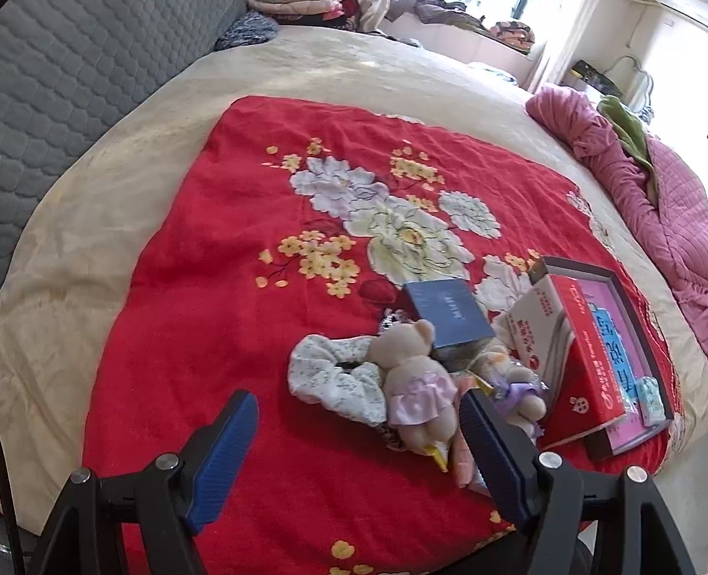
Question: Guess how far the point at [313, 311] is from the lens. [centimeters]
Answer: Estimated at 32.4 cm.

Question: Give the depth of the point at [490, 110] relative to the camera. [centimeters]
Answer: 93.7 cm from the camera.

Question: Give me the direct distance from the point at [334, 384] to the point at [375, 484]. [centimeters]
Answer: Somewhere around 9.6 cm.

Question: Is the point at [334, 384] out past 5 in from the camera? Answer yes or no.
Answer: yes

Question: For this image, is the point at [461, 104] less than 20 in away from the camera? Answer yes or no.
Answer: no

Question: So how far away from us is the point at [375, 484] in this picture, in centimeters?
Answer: About 23.7 cm from the camera.

